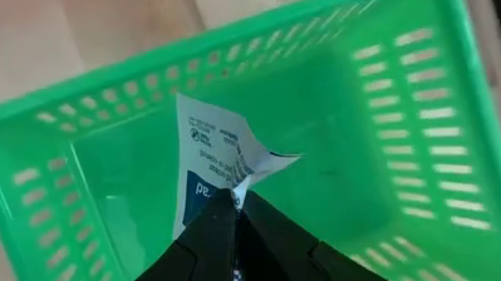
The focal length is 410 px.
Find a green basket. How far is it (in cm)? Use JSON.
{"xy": [347, 70], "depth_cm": 17.7}
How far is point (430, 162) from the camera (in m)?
0.156
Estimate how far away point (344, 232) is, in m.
0.182
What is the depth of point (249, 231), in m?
0.085
